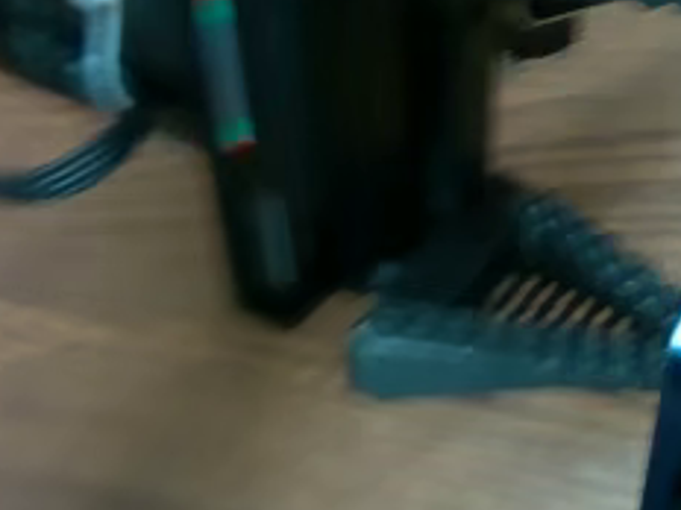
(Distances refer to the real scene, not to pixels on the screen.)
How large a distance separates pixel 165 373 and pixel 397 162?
0.259m

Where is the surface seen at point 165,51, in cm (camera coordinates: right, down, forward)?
(-3.0, -3.6, 18.4)

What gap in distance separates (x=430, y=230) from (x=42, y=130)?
332 millimetres

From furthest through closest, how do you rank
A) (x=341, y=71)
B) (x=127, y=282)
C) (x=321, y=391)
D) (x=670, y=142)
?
(x=127, y=282) > (x=321, y=391) > (x=670, y=142) > (x=341, y=71)

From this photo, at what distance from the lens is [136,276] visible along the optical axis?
45.6 cm

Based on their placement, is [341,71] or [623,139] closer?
[341,71]

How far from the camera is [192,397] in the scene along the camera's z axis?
0.426 metres

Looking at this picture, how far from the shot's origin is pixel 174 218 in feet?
1.499

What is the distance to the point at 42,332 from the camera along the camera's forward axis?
1.539 feet

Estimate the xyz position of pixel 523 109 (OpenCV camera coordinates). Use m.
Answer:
(0.077, -0.061, 0.399)

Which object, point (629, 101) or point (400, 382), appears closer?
point (400, 382)

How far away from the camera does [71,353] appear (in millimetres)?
458

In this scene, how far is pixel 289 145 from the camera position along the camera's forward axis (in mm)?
170

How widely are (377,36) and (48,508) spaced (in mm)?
332

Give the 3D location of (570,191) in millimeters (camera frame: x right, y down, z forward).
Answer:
(93, -26, 379)

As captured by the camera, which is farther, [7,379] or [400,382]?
[7,379]

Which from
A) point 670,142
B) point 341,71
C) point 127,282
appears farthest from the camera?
point 127,282

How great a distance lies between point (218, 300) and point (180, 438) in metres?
0.061

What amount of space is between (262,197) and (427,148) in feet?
0.141

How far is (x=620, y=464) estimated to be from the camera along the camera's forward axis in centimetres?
33.9

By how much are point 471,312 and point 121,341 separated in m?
0.282

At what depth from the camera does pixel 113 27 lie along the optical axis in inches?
7.47

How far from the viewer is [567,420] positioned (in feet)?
1.157
